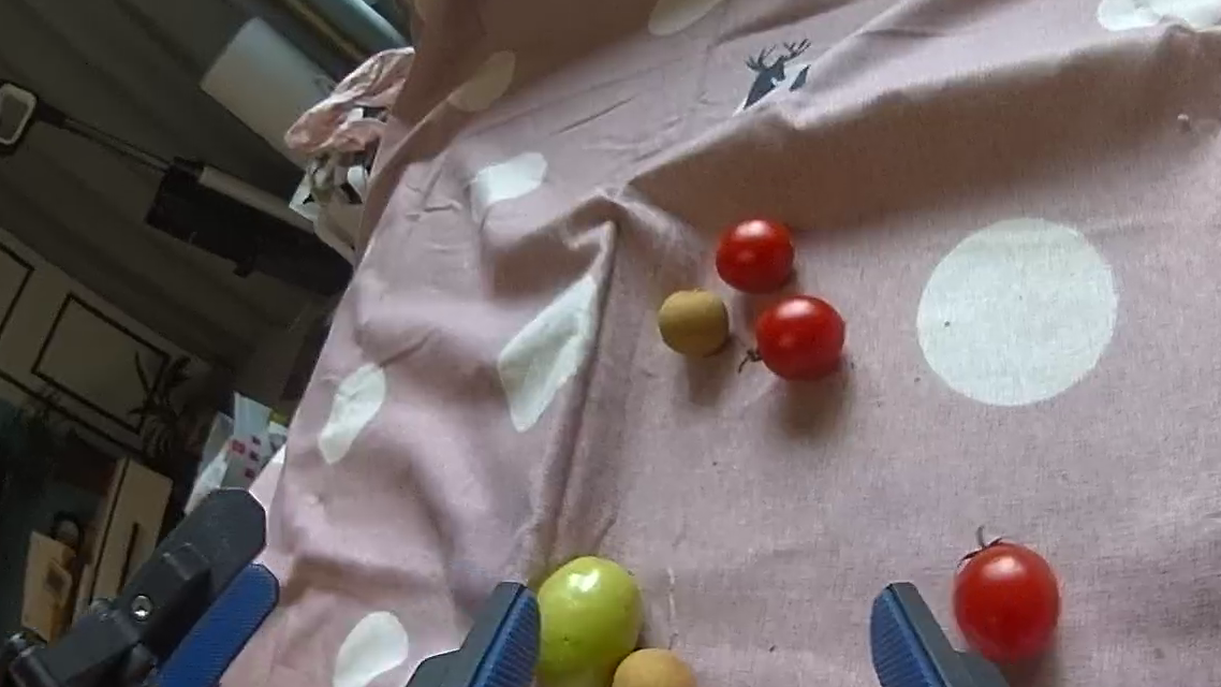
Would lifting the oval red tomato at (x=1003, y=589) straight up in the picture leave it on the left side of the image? no
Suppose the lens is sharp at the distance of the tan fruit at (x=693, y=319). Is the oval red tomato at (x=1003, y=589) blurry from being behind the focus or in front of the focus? in front of the focus
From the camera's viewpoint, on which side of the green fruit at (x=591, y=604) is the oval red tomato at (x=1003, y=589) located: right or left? right
